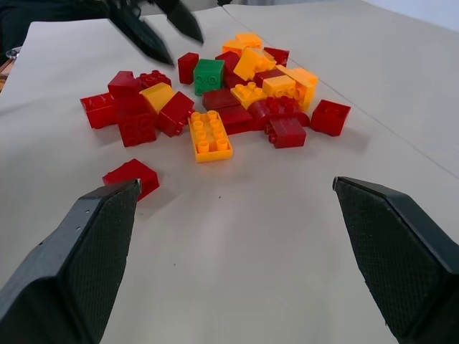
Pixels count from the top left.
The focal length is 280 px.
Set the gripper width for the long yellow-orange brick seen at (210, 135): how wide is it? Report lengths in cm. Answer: 3.1 cm
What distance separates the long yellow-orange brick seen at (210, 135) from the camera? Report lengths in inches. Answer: 10.0 in
